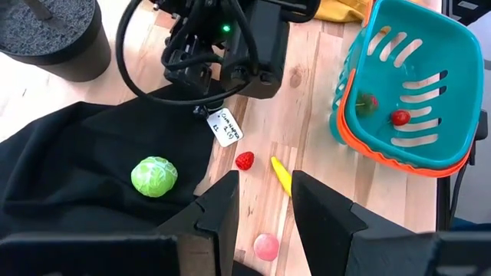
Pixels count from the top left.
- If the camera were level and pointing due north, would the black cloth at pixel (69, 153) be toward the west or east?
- west
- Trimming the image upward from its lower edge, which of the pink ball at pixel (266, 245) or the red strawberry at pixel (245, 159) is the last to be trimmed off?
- the red strawberry
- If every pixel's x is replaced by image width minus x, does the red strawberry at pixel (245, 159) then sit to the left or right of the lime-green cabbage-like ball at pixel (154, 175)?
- left
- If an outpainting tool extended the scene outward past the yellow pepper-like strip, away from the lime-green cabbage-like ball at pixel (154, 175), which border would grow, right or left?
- right
